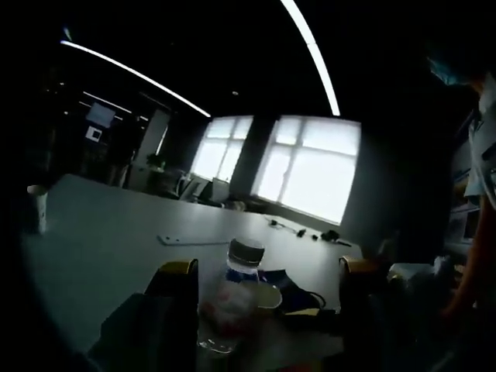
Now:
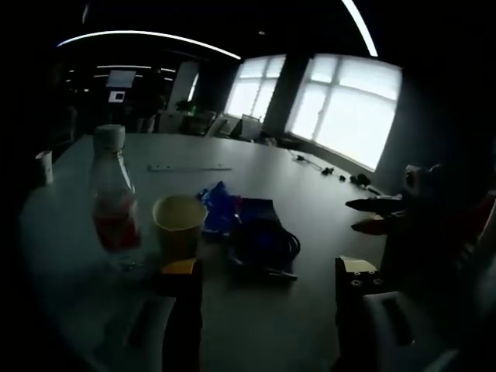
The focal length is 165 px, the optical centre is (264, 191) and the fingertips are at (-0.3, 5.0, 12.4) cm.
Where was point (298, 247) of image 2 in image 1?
[323, 303]
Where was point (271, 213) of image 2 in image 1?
[287, 281]
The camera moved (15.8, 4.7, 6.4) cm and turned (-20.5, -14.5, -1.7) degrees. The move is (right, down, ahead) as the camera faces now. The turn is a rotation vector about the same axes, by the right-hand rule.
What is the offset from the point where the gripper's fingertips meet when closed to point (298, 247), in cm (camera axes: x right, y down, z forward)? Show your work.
Same point in image 1: (323, 303)
Lens distortion: too large to triangulate
Depth ≈ 28.1 cm
Right of the camera ≈ 6.2 cm
Down from the camera ≈ 10.1 cm
From the fingertips = (right, down, depth) − fingertips = (6.2, 10.1, 28.1) − (-0.3, 5.0, 12.4) = (6.5, 5.1, 15.7) cm
Between the fingers? no
